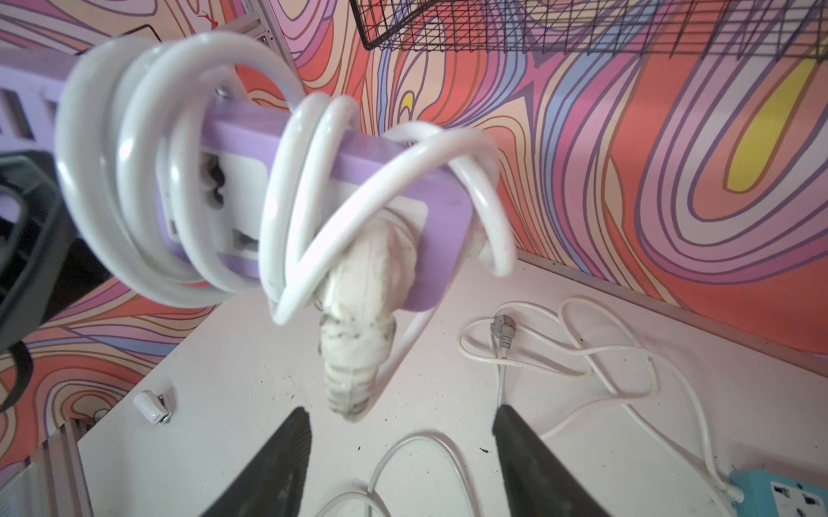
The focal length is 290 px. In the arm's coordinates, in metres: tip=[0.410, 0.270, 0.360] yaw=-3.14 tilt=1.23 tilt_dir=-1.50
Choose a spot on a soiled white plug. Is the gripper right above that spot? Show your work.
Soiled white plug: at (358, 340)
Where the gripper would land: (456, 515)
Error right in the image: about -0.004 m
Error up in the image: about 0.008 m
Image right, in the arm's axes = (cos(yaw), sin(yaw)) = (cos(-3.14), sin(-3.14)) = (-1.000, -0.002)
Image up, in the arm's axes = (-sin(yaw), cos(yaw)) = (0.002, -1.000)
Move = error right * image right + error up * image up = -0.004 * (-1.000, -0.002) + 0.008 * (0.002, -1.000) = (0.004, -0.008) m
Goal = tip + move = (0.410, 0.270) + (0.004, -0.008) = (0.414, 0.262) m
Length of the move = sqrt(0.004^2 + (-0.008)^2) = 0.009 m
Lined up (within 0.02 m)? 0.009 < 0.02, so yes
